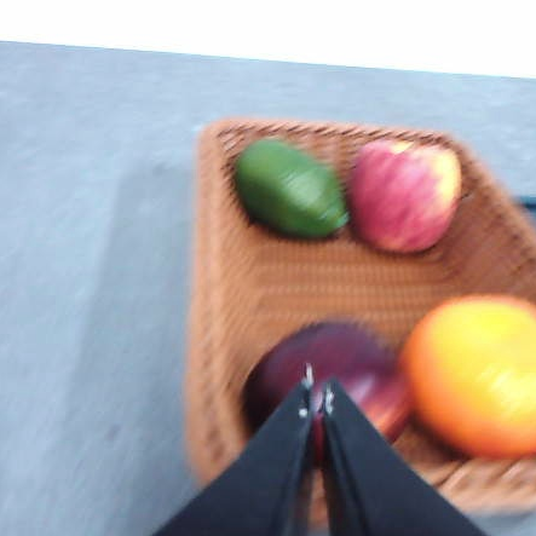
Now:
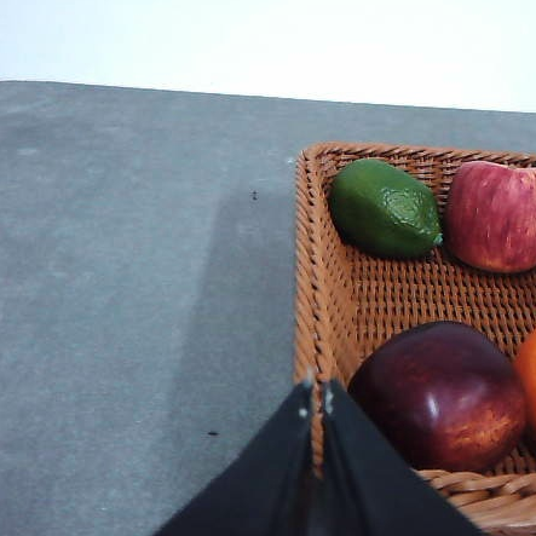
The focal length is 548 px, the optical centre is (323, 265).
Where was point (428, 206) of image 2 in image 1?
[331, 189]
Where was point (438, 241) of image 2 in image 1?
[342, 222]
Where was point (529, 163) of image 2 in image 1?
[431, 140]
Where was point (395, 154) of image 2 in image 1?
[300, 131]
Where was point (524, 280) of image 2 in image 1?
[422, 257]
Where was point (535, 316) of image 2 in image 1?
[430, 294]
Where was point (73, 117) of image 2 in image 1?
out of view
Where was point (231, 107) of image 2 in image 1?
[134, 65]
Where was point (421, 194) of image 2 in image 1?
[324, 177]
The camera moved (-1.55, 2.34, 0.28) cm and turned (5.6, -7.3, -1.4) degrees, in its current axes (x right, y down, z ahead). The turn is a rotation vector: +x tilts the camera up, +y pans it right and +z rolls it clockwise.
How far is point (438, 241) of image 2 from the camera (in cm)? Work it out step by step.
Match in image 1: (342, 222)
Lens distortion: small
With the camera's turn undone = (342, 222) rotated by (-5.6, 7.3, 1.4) degrees = (413, 277)
Shift in y = 277 - 241 = 36 px
Pixels from centre = 277 - 265 = 12 px
Depth = (focal length * move down - pixels from centre * move ahead) / shift = (548 * 2.34 - 12 * 0.28) / 36 = (1282.32 - 3.36) / 36 = 1278.96 / 36 = 35.5 cm
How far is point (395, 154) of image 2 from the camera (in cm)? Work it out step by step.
Match in image 1: (300, 131)
Lens distortion: small
With the camera's turn undone = (300, 131) rotated by (-5.6, 7.3, 1.4) degrees = (372, 187)
Shift in y = 187 - 154 = 33 px
Pixels from centre = 187 - 265 = -78 px
Depth = (focal length * move down - pixels from centre * move ahead) / shift = (548 * 2.34 - (-78) * 0.28) / 33 = (1282.32 - (-21.84)) / 33 = 1304.16 / 33 = 39.5 cm
